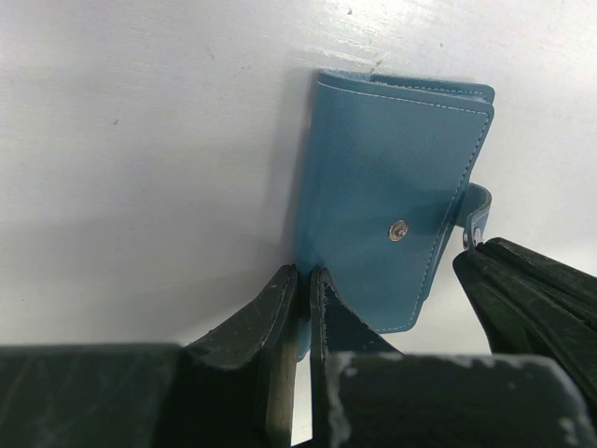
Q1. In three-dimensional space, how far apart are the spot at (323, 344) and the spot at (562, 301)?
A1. about 7.4 cm

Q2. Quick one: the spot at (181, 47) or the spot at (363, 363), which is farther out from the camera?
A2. the spot at (181, 47)

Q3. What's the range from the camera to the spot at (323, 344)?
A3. about 7.8 cm

